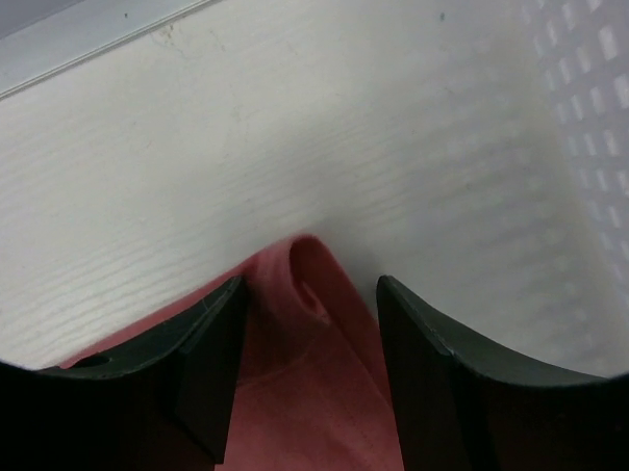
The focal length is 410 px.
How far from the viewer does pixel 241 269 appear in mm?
153

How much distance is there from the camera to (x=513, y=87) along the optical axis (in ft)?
0.480

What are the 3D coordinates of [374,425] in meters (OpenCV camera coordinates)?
(0.022, 0.071, 0.152)

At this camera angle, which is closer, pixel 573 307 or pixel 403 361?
pixel 403 361

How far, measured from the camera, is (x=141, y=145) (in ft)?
0.503

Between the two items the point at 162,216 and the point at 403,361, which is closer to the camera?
the point at 403,361

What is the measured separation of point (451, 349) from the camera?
0.265 ft

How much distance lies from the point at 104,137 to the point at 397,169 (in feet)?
0.362

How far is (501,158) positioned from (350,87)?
0.199ft

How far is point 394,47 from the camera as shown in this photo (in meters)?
0.147

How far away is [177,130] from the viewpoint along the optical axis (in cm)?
15.2

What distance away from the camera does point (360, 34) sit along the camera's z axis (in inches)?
5.79

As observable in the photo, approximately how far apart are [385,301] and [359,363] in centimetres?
3.3

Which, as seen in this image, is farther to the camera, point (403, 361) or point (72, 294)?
point (72, 294)

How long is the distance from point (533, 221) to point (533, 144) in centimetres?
2.8

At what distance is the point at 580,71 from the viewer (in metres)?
0.116

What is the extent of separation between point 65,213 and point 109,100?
47mm

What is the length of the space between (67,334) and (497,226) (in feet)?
0.562

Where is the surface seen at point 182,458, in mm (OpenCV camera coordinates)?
(-25, 43, 78)

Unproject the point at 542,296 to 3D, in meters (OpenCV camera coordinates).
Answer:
(0.085, 0.023, 0.152)

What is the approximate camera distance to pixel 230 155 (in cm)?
15.2
